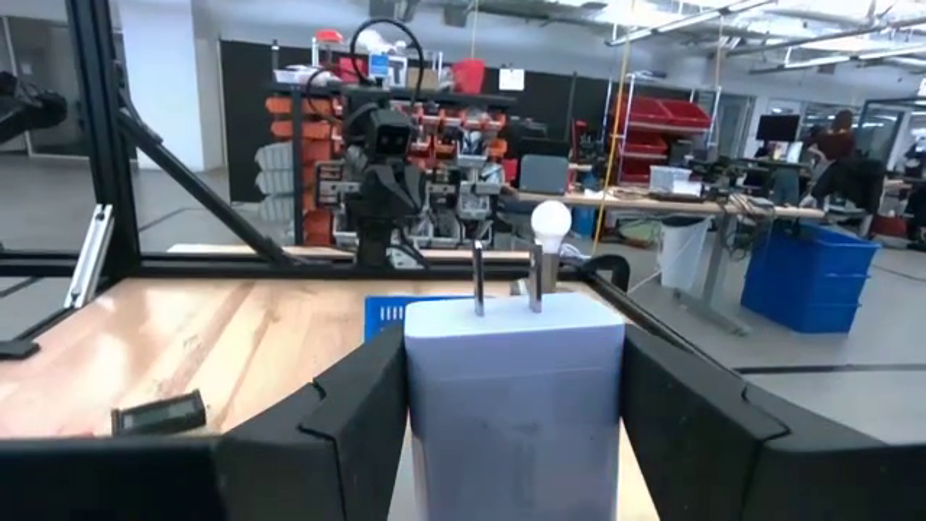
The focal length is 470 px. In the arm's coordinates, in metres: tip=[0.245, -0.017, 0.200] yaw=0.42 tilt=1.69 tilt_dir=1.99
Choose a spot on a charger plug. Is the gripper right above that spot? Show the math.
Charger plug: at (515, 391)
Where the gripper would land: (510, 342)
Gap right in the image ~ -0.001 m
Gap up in the image ~ -0.017 m
Image right, in the arm's axes = (cos(yaw), sin(yaw)) = (cos(0.42), sin(0.42)) = (0.913, 0.408)
Image up, in the arm's axes = (-sin(yaw), cos(yaw)) = (-0.408, 0.913)
Move = gap right * image right + gap up * image up = -0.001 * (0.913, 0.408) + (-0.017) * (-0.408, 0.913) = (0.006, -0.016) m
New position = tip + move = (0.245, -0.017) + (0.006, -0.016) = (0.251, -0.033) m
Length of the move = sqrt(0.006**2 + (-0.016)**2) = 0.017 m
Lined up (within 0.02 m)? 0.017 < 0.02, so yes
